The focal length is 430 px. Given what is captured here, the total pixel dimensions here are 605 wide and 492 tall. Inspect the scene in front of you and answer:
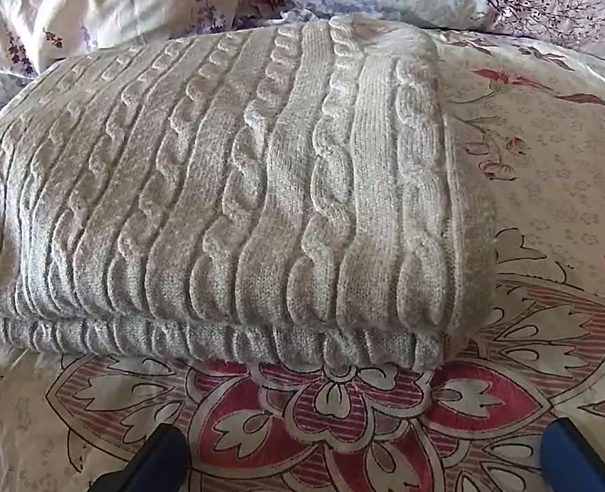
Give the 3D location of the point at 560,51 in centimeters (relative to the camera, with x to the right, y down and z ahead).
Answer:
(19.8, -16.7, 27.2)

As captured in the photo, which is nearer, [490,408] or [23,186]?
[490,408]

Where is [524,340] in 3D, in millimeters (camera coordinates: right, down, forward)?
(68, 28, 116)

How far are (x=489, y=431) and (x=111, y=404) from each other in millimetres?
114

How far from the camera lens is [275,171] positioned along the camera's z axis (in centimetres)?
12.4

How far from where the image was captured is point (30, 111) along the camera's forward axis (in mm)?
161

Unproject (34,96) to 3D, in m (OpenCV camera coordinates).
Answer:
(-0.141, -0.081, 0.180)

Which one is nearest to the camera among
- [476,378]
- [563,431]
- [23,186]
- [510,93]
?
[563,431]

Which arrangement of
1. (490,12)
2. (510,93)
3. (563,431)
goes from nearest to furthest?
1. (563,431)
2. (510,93)
3. (490,12)

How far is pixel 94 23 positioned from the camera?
0.292 meters

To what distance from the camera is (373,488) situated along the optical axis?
94mm

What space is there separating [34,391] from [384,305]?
0.126 metres

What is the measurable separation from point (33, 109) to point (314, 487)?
19.5 centimetres

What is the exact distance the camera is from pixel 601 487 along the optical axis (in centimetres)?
6.1

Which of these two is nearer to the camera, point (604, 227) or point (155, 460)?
point (155, 460)

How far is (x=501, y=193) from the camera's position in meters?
0.167

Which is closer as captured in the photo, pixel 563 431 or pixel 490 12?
pixel 563 431

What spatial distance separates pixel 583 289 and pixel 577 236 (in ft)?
0.090

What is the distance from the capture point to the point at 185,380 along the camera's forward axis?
0.124 m

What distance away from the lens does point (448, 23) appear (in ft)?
0.987

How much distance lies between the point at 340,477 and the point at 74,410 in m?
0.089

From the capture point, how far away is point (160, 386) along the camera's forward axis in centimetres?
12.3

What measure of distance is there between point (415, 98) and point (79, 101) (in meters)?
0.139
